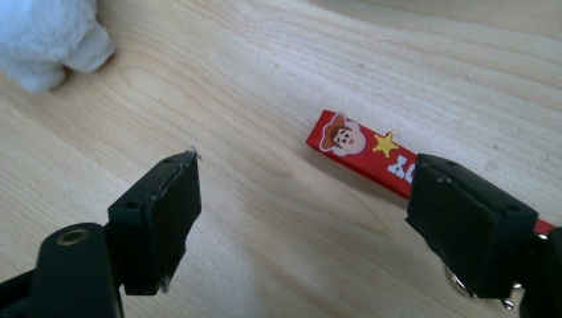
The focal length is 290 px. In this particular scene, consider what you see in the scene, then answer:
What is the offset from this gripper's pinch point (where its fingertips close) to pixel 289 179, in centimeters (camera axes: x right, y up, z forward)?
(-0.5, -0.3, 1.8)

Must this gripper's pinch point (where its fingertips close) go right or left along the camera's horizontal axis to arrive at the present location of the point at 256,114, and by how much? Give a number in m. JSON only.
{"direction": "left", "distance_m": 0.020}

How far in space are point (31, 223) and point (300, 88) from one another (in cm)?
14.7

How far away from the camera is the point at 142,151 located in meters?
0.140

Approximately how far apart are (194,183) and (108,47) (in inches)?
3.85

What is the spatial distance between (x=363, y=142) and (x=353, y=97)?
0.094 feet

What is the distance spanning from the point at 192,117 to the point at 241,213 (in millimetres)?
53

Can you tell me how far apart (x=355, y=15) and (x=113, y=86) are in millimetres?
128

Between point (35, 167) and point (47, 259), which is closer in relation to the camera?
point (47, 259)

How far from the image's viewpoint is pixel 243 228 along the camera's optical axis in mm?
129

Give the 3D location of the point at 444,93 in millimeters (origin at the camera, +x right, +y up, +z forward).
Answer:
(74, 30, 130)

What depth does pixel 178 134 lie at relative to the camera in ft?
0.458

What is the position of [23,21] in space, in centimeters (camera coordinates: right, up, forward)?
(-9.9, 5.3, 11.0)

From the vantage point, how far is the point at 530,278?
63 mm

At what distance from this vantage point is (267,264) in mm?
125

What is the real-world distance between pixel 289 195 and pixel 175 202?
0.199 feet

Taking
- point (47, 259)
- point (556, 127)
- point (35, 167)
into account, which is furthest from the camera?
point (35, 167)

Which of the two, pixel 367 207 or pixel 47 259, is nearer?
pixel 47 259

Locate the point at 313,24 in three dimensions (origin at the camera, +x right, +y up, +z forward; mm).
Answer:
(16, 66, 142)

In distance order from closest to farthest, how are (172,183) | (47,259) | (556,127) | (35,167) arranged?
1. (47,259)
2. (172,183)
3. (556,127)
4. (35,167)

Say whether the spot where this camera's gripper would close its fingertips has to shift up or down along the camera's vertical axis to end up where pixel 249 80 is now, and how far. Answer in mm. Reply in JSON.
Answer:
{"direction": "up", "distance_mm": 45}

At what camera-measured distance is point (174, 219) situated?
78 millimetres

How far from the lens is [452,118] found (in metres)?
0.127

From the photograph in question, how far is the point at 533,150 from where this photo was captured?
0.122m

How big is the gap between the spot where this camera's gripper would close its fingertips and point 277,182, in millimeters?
21

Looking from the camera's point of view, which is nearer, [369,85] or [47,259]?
[47,259]

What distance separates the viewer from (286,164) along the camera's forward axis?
0.432 feet
